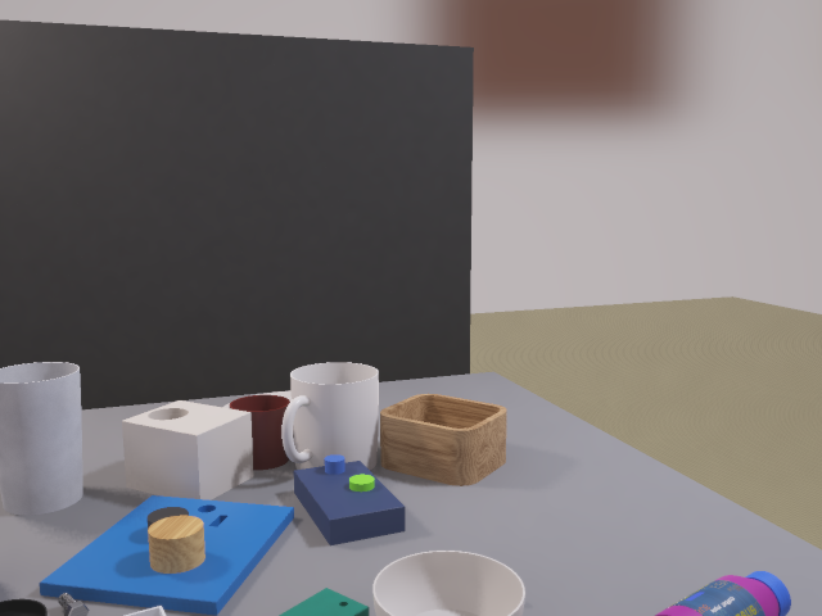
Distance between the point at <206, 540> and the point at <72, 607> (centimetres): 11 centimetres
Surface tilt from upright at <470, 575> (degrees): 16 degrees
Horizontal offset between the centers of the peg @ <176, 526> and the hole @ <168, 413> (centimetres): 19 centimetres
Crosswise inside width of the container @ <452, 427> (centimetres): 8 centimetres
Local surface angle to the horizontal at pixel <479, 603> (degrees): 53 degrees
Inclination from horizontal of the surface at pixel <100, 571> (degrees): 0 degrees
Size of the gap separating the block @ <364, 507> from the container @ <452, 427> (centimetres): 4 centimetres
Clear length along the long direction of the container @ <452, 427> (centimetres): 10 centimetres
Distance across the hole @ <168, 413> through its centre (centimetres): 4 centimetres
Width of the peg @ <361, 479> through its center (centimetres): 2 centimetres
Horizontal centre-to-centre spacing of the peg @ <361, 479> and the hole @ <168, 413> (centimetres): 20 centimetres
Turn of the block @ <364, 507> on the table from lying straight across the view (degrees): 67 degrees
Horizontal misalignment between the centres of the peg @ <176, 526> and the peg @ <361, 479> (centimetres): 17 centimetres
